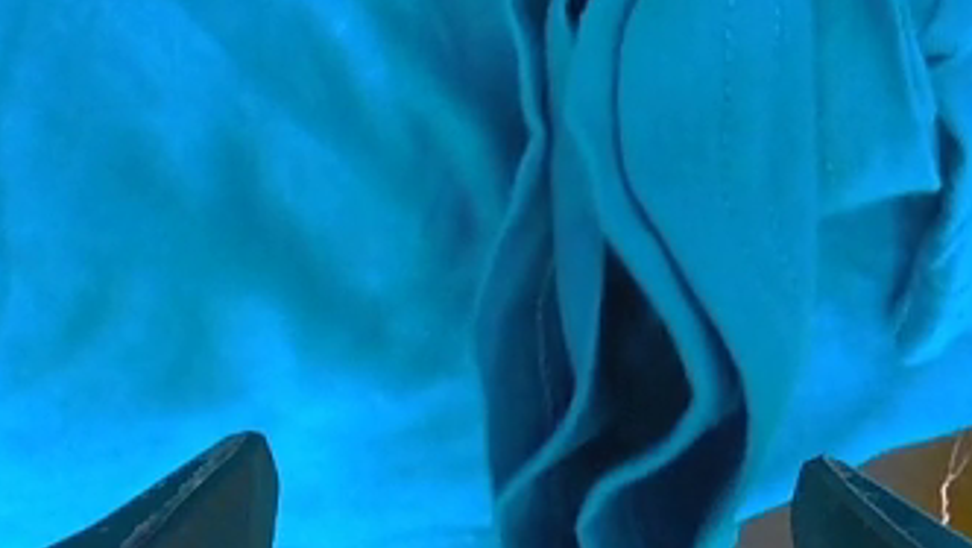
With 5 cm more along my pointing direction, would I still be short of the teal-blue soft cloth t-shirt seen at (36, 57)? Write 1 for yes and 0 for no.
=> 0
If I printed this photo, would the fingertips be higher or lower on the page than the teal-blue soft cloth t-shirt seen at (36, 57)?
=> lower
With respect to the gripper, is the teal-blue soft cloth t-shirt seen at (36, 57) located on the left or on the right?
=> left
